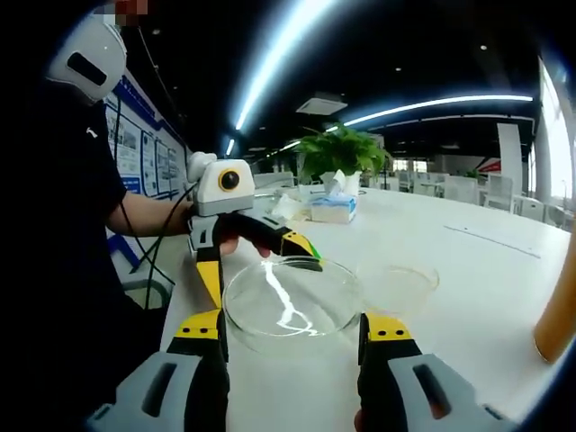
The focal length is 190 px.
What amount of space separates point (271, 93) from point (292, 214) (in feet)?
12.982

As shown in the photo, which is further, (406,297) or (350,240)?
(350,240)

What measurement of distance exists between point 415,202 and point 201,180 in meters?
0.824

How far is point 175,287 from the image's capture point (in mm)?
204

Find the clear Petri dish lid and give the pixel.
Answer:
(288,301)

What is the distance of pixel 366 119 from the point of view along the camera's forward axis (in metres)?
4.315

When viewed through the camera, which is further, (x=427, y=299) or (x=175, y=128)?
(x=175, y=128)

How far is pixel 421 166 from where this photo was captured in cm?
402.8

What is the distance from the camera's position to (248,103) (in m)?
3.662

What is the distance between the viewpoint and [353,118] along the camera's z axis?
4.490 metres

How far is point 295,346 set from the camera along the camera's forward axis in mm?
96

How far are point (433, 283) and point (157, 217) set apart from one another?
436 mm

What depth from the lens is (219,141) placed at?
18.034ft

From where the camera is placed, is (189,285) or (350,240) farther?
(350,240)

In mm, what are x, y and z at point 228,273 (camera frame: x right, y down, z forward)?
(-97, 71, 250)

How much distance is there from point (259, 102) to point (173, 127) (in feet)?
7.644

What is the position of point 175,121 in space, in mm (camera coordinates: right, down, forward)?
(-3039, -2531, 3530)

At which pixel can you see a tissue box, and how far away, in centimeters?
(331,207), 46.1 centimeters

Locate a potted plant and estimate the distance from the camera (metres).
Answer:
[337, 153], 0.613 metres

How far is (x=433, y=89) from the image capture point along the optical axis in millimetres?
2330
